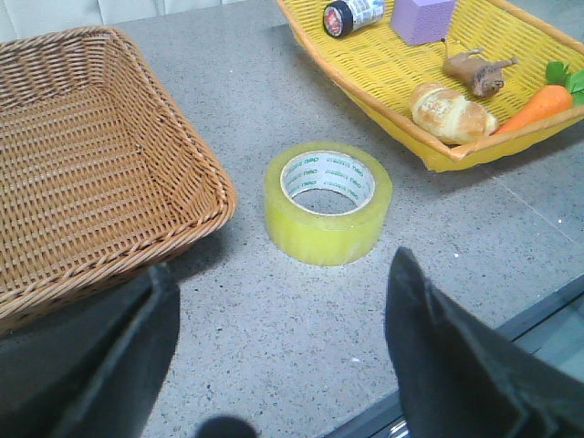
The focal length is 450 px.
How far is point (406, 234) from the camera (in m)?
0.409
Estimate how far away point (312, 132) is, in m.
0.506
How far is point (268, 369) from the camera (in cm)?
31.7
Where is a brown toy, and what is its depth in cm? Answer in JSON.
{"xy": [479, 73], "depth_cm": 53.8}
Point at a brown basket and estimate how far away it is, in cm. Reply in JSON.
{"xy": [112, 184], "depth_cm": 41.5}
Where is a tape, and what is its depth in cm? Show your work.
Location: (311, 236)
Endpoints: (265, 203), (389, 203)
Size in the image = 389 - 265 = 124 px
Physical size ≈ 10.2 cm
Depth = focal length · physical size / size in the image = 450 · 10.2 / 124 = 37.0 cm
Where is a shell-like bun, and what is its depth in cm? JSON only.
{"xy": [459, 120], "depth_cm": 44.9}
